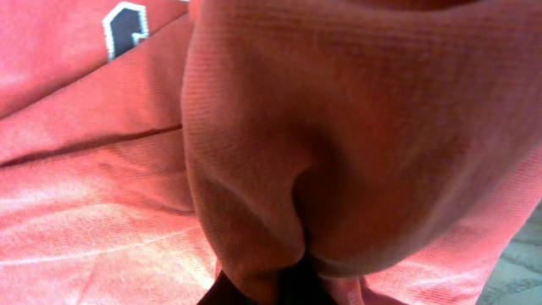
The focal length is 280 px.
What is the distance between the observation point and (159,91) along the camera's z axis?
0.098m

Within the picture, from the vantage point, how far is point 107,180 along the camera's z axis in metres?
0.107

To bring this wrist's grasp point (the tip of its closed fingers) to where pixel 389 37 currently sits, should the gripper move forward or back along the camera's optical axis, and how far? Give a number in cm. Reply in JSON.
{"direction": "back", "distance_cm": 3.0}

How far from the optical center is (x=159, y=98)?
0.324ft

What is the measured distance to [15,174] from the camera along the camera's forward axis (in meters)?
0.107

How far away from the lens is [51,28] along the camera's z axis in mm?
93

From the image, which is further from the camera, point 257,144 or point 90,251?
point 90,251

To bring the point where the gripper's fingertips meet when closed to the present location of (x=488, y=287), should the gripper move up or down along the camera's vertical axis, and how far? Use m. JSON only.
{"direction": "down", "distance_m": 0.036}

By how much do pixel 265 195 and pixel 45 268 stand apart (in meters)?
0.116

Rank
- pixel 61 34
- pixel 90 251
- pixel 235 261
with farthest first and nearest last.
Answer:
pixel 90 251 → pixel 61 34 → pixel 235 261

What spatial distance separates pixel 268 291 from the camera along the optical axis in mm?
60

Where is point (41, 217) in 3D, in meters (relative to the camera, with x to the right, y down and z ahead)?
(-0.094, 0.027, 0.113)

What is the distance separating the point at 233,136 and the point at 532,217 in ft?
0.490

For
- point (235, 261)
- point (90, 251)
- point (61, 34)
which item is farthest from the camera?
point (90, 251)

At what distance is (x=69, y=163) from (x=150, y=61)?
0.171 feet

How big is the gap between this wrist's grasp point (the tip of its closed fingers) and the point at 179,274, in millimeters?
55

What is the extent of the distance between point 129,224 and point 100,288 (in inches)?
1.63

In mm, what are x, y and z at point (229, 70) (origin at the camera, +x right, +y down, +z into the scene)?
(-10, -22, 74)

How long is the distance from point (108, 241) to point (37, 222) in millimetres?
30

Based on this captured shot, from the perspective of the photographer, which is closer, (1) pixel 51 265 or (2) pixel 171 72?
(2) pixel 171 72

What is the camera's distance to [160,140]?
0.344 ft

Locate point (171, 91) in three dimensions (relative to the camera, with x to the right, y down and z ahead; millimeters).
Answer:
(-34, -21, 97)

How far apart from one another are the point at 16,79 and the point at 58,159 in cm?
3.2

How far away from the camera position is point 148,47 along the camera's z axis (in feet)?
0.313

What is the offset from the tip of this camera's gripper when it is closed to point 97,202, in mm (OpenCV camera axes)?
(-69, -14, 16)

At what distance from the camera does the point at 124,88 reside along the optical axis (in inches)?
3.91
